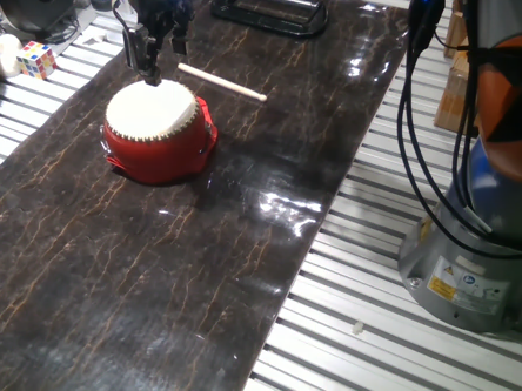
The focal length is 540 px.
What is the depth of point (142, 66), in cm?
75.9
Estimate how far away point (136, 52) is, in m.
0.744
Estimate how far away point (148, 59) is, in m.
0.773
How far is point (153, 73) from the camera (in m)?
0.794
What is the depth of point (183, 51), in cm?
86.3
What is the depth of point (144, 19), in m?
0.741
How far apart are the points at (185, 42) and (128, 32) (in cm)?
13.7
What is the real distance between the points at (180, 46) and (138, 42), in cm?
13.6
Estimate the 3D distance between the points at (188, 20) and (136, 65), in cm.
13.2
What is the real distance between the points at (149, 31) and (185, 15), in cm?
10.8
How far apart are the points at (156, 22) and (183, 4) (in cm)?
8.0
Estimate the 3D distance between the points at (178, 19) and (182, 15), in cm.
4.8
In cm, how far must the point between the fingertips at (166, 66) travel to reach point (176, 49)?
4.2
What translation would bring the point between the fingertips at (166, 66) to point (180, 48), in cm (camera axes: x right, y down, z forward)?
2.0, -3.2, 1.9
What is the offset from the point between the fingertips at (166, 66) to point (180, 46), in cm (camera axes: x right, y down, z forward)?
2.0, -3.5, 1.6
